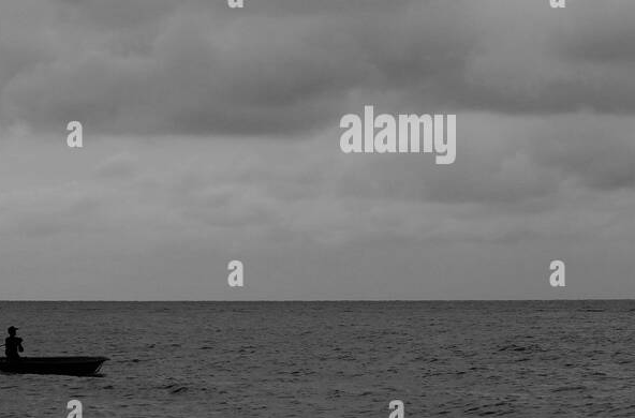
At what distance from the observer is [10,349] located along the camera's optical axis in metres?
63.9

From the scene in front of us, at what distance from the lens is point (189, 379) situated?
72.5 meters

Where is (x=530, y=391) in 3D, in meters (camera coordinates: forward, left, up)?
(63.23, -12.01, -10.31)

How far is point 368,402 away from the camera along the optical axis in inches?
2287

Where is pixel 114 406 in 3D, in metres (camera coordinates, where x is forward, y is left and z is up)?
(53.93, 9.46, -9.25)

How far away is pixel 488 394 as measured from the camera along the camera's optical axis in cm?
6144

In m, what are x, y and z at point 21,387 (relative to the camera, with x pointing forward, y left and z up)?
(60.66, 15.41, -9.33)

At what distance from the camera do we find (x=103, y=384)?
66148 millimetres

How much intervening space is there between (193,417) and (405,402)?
12255mm

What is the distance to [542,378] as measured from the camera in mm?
72275

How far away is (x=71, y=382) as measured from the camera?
64.9m

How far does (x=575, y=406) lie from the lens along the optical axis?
54.6 meters

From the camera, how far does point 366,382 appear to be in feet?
236
